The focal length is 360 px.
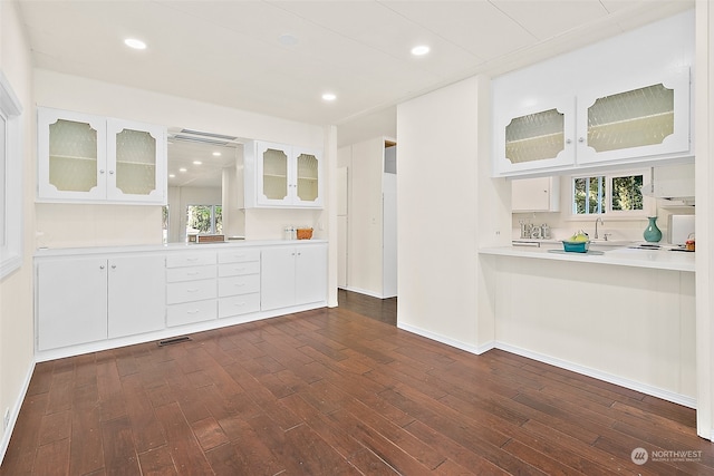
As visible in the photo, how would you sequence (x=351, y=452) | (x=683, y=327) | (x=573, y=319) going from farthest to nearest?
1. (x=573, y=319)
2. (x=683, y=327)
3. (x=351, y=452)

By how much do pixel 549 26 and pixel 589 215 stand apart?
156 inches

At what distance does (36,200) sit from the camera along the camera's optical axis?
305 cm

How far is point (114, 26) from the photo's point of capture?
241 cm

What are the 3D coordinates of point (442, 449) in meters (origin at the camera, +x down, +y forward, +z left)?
(1.11, 1.87, -0.45)

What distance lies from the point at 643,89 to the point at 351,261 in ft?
14.8

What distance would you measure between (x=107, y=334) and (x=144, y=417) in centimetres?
151

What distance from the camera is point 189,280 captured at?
3.78m

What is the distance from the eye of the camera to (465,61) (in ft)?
9.68

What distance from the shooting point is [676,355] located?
2.33m

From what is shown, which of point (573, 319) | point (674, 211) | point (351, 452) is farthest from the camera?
point (674, 211)

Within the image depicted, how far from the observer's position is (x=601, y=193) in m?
5.52

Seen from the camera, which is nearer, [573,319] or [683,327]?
[683,327]

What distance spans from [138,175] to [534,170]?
3.76 m

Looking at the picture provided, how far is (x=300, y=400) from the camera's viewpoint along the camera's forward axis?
239 cm

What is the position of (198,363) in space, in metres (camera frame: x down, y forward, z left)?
(1.07, 3.02, 1.35)

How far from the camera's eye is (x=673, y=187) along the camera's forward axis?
3.17 m

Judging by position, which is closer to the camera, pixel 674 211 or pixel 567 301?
pixel 567 301

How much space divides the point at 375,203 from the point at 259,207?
1933 millimetres

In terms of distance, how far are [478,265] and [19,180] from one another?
11.5ft

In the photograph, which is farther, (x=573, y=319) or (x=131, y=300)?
(x=131, y=300)

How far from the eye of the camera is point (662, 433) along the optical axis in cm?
199

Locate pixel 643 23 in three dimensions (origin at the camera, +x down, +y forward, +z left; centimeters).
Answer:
(-143, 238, -191)
